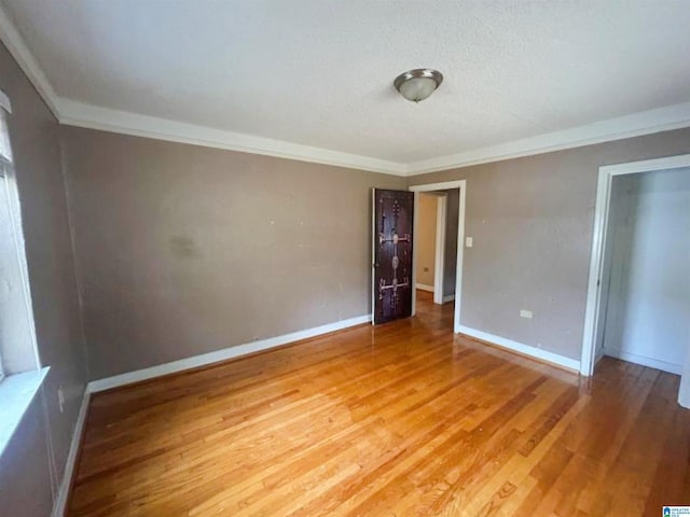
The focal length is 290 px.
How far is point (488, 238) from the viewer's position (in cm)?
354

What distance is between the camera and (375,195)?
13.1 feet

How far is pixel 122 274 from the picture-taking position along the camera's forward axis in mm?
2521

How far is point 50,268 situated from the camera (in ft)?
5.57

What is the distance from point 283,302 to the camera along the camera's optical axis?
346 centimetres

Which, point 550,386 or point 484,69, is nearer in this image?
point 484,69

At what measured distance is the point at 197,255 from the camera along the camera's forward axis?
112 inches

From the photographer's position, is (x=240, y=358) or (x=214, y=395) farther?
(x=240, y=358)

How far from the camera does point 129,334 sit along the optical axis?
2.58m

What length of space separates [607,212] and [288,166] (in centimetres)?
324

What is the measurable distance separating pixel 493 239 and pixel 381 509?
299cm

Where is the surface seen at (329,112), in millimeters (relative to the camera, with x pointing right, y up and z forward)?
(-128, 1193, 2365)

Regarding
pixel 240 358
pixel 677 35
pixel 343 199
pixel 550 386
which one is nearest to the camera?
pixel 677 35

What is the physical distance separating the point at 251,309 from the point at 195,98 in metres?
2.07

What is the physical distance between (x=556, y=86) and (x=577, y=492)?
7.97ft

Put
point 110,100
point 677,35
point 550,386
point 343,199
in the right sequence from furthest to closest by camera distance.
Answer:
1. point 343,199
2. point 550,386
3. point 110,100
4. point 677,35

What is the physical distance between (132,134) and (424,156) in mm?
3242

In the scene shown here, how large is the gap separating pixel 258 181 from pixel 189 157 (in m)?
0.68

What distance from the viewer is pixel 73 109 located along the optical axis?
2.21m

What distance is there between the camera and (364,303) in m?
4.26

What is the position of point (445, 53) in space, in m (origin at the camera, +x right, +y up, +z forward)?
(0.54, 1.10, 1.55)

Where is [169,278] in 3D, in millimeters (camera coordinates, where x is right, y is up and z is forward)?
(-1652, -188, 2730)

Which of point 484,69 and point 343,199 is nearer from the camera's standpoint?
point 484,69
